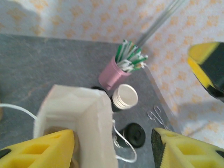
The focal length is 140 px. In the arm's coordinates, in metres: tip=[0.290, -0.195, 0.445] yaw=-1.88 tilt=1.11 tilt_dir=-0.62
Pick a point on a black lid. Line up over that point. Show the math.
Black lid: pixel (134, 134)
Where the gripper would land: (40, 164)
Error right in the picture ≈ 0.268 m
Error up in the picture ≈ 0.092 m
Picture right, in the arm's axes = (cos(yaw), sin(yaw)) = (cos(-1.88), sin(-1.88)) = (-0.304, -0.953)
Picture up, in the arm's axes = (-sin(yaw), cos(yaw)) = (0.953, -0.304)
Move = error right × picture right + error up × picture up = 0.268 × (-0.304, -0.953) + 0.092 × (0.953, -0.304) = (0.006, -0.283) m
Target = tip + move = (0.290, -0.195) + (0.006, -0.283) = (0.296, -0.478) m
Distance to move = √(0.006² + (-0.283)²) = 0.283 m
Lined up before the move (within 0.02 m)? 0.283 ≥ 0.02, so no
